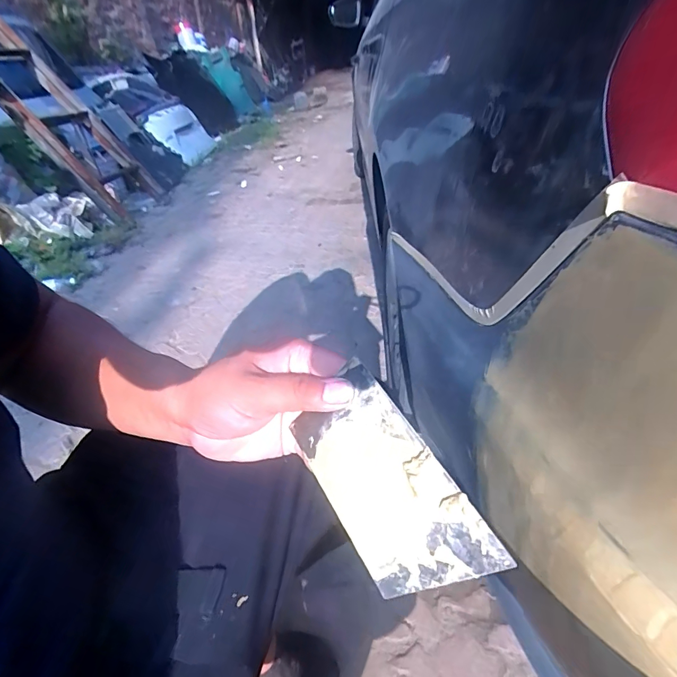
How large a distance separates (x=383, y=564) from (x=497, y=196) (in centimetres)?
133.4

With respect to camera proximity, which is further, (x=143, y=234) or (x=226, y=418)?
(x=143, y=234)

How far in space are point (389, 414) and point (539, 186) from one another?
983 millimetres

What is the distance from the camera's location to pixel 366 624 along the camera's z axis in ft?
2.56

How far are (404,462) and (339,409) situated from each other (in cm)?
5.5

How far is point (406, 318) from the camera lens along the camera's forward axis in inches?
25.91

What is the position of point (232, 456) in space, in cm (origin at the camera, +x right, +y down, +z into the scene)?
(-7.9, 8.8, 31.1)

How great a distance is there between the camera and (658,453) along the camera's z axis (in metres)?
0.21

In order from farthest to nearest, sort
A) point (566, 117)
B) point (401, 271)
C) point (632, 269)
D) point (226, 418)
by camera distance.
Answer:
point (566, 117) → point (401, 271) → point (226, 418) → point (632, 269)

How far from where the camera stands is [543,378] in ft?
0.99

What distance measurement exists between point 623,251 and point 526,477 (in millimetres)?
191

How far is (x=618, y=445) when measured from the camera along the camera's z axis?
240mm

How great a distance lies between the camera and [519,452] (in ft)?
1.09

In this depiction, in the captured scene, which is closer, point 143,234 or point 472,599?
point 472,599

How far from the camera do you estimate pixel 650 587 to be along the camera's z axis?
0.747ft

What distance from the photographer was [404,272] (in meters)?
0.61

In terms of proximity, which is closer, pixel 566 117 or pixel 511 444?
pixel 511 444

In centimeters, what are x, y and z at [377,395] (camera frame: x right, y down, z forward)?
(2.5, 3.6, 26.4)

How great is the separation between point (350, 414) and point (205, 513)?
0.21 meters

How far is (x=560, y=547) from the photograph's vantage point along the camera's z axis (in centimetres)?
29.1

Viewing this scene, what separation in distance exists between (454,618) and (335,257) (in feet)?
5.55

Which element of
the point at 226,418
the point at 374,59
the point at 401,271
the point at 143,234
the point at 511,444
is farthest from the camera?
the point at 143,234

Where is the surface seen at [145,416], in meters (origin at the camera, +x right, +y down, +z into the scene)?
(-0.149, 0.060, 0.322)
